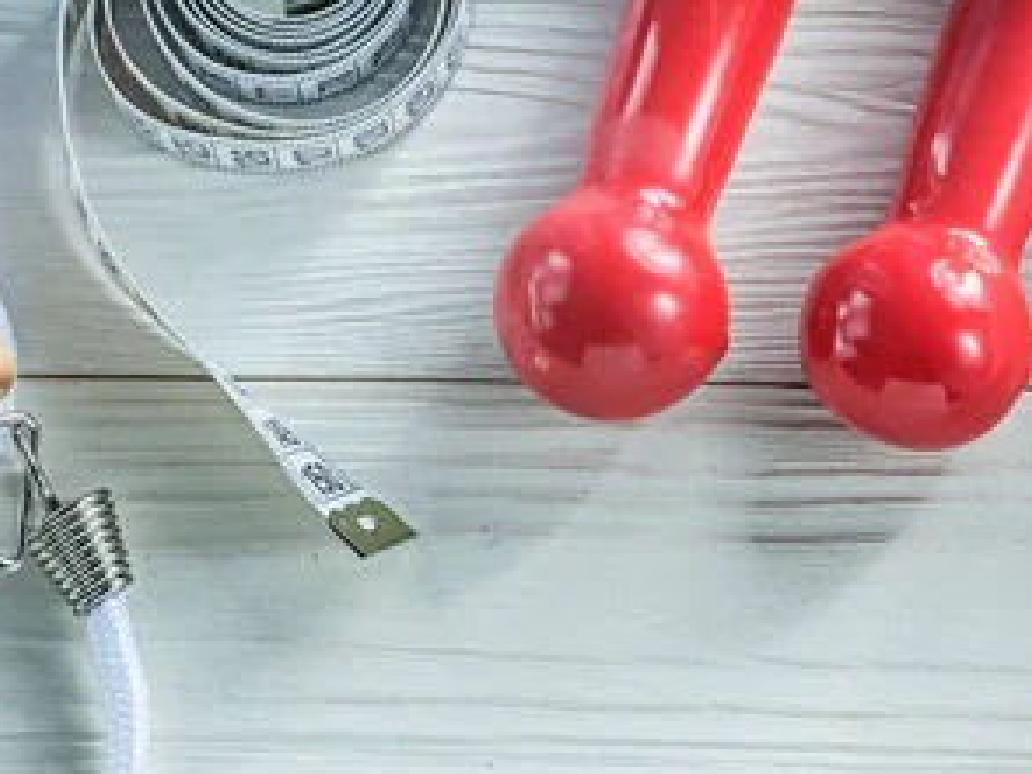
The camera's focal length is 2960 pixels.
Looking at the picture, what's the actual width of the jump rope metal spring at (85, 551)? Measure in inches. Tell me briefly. Around 0.9 inches, I'd say.
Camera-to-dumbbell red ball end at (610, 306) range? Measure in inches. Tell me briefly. Close to 27.9 inches.
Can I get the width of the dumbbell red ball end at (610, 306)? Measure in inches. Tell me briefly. Something like 2.2 inches.
